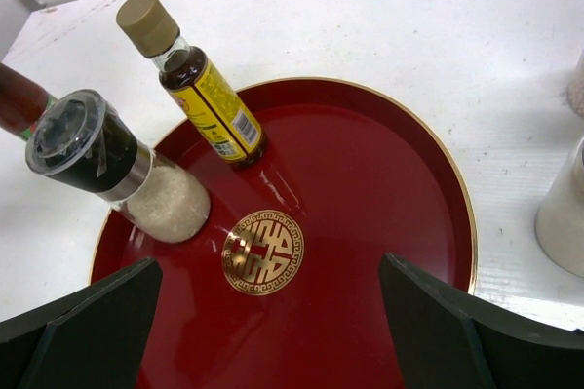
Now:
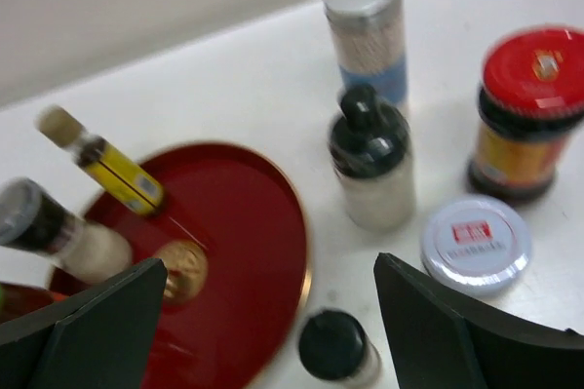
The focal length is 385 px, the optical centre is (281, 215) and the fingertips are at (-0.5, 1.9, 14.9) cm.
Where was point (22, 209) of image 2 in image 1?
[78, 133]
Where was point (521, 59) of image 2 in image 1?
out of view
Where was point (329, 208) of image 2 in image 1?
[502, 219]
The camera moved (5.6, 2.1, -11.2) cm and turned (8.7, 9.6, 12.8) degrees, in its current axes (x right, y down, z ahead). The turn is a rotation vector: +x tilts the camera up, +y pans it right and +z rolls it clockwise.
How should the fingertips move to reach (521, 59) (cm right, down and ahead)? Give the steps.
Same point in image 1: out of view, so can't triangulate
Estimated depth: about 22.9 cm
Right of the camera: about 14.5 cm
Down from the camera: about -9.4 cm
Offset = (right, down, depth) - fingertips = (14.5, -9.4, 22.9) - (-0.5, 1.9, 14.9) = (15.0, -11.3, 8.0) cm
Would the fingertips close on that exact spot? no
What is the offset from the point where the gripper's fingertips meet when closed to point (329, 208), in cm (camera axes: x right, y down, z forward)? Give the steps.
Same point in image 1: (502, 219)
Lens distortion: small
Corrected for the turn = (502, 219) rotated by (-8.7, -9.6, -12.8) degrees = (426, 236)
Disparity in x = 426 - 329 = 97 px
Pixels from centre = 426 - 281 = 145 px
Depth = (focal length * move right - pixels from centre * move ahead) / disparity = (385 * 5.6 - 145 * (-11.2)) / 97 = (2156 - (-1624)) / 97 = 3780 / 97 = 39.0 cm
Right of the camera = (x - centre x) * depth / focal length = (329 - 281) * 39.0 / 385 = 4.9 cm
Down from the camera = (y - centre y) * depth / focal length = (208 - 215) * 39.0 / 385 = -0.7 cm
Offset = (right, down, depth) - fingertips = (4.9, -0.7, 39.0) - (-0.5, 1.9, 14.9) = (5.4, -2.6, 24.1) cm
Would the fingertips close on that exact spot? no
